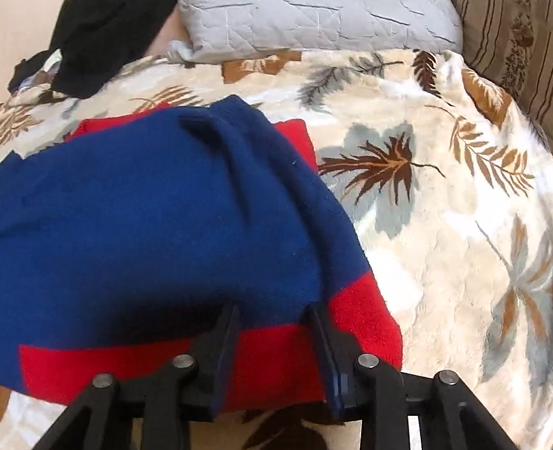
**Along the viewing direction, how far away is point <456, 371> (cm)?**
Somewhere near 11.5 cm.

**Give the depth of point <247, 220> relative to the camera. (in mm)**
That's 149 mm.

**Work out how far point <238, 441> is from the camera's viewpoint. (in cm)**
Depth: 9.8 cm.

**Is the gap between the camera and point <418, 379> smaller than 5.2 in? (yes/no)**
yes

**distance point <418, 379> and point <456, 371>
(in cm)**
Estimated: 8.1 cm.

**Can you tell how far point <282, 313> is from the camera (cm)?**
That's 11.5 cm.

